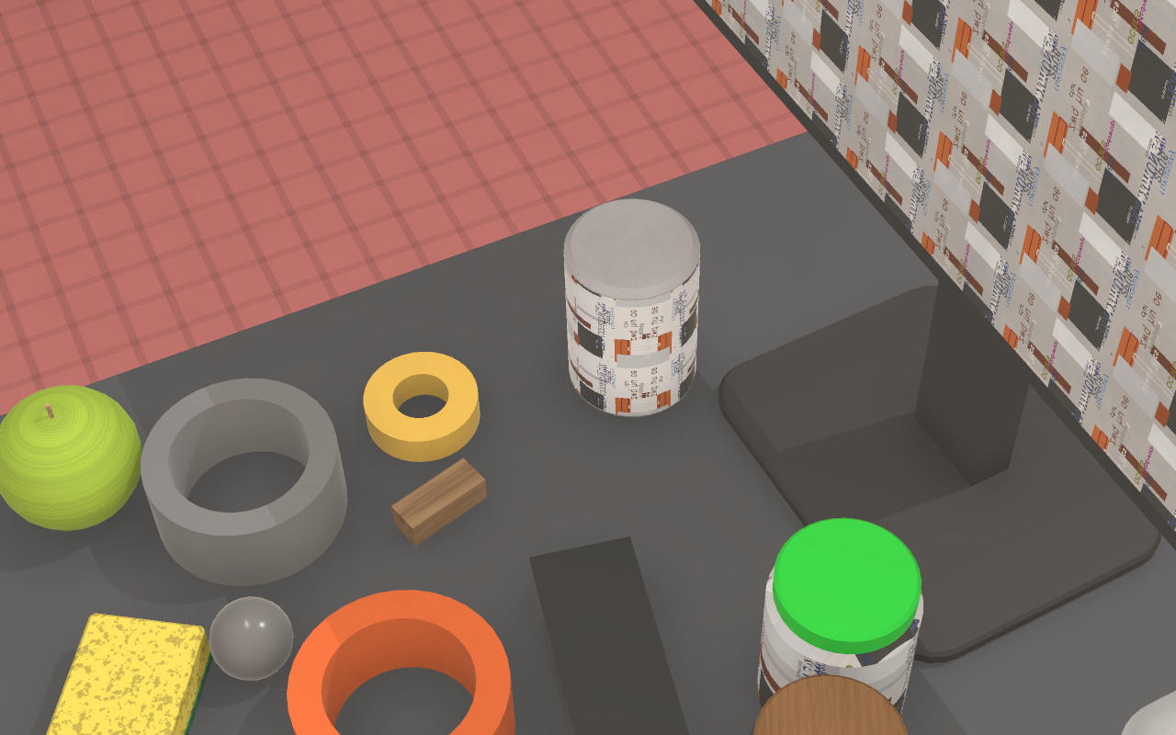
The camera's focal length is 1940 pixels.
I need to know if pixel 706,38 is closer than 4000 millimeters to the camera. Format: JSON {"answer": true}
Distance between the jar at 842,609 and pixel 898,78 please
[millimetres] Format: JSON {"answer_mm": 258}
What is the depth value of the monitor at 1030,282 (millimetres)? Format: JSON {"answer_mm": 903}
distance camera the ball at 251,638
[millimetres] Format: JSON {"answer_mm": 978}
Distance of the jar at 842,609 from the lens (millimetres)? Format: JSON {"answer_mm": 899}
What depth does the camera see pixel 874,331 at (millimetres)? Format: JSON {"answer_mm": 1136}
